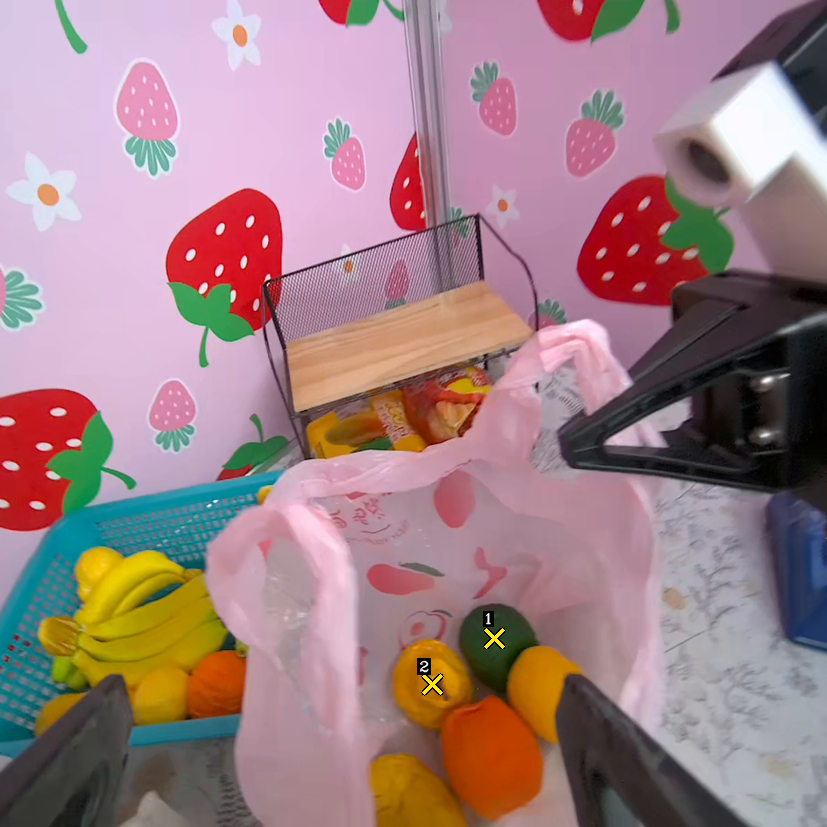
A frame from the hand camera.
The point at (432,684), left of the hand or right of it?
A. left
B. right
B
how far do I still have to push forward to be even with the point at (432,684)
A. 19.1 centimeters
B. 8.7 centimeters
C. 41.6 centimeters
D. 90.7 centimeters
A
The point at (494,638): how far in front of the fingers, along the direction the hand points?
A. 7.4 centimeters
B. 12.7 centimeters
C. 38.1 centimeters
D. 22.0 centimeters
D
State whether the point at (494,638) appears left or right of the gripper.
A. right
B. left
A
